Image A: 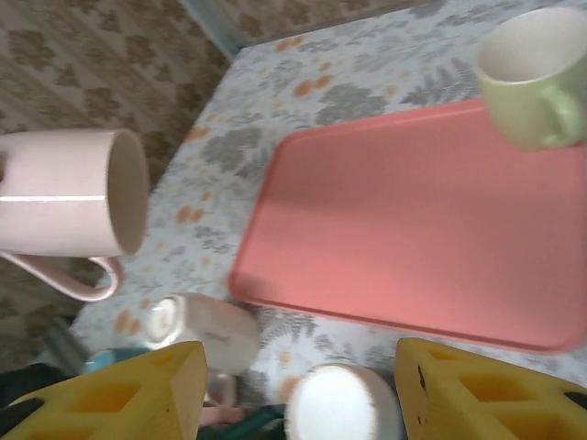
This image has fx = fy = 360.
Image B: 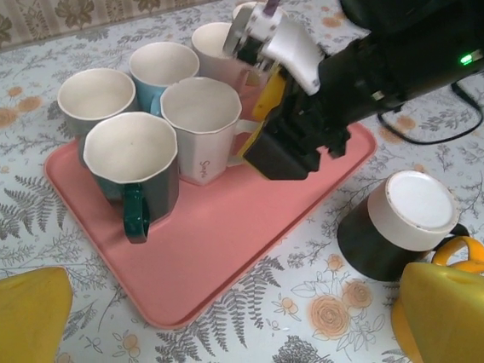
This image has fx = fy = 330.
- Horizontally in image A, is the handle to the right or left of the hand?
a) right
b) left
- b
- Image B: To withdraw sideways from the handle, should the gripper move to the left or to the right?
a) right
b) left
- a
